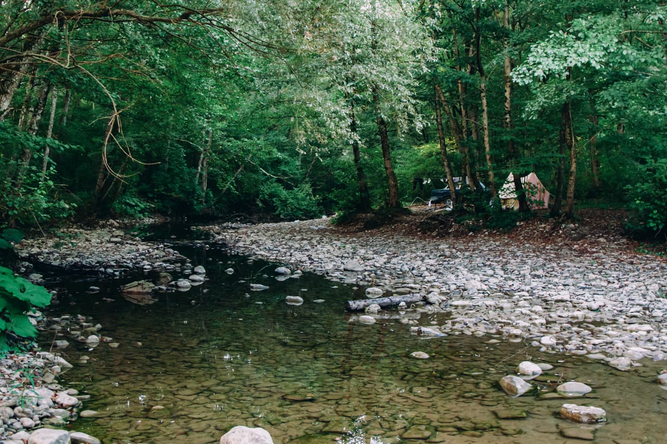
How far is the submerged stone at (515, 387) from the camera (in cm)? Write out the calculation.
Edges: (501, 377), (525, 392)
True size ≈ 25.3 cm
Size in the image = sqrt((525 - 501)^2 + (392 - 377)^2) = 28 px
Focal length ≈ 490 px
Depth = focal length * true size / size in the image = 490 * 25.3 / 28 = 442.8 cm
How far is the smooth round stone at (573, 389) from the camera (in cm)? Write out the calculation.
Edges: (555, 388), (592, 388)
True size ≈ 31.7 cm
Size in the image = 592 - 555 = 37 px
Depth = focal length * true size / size in the image = 490 * 31.7 / 37 = 419.8 cm
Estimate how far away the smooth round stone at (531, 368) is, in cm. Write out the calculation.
Edges: (516, 367), (542, 371)
True size ≈ 25.3 cm
Size in the image = sqrt((542 - 516)^2 + (371 - 367)^2) = 26 px
Depth = focal length * true size / size in the image = 490 * 25.3 / 26 = 476.8 cm
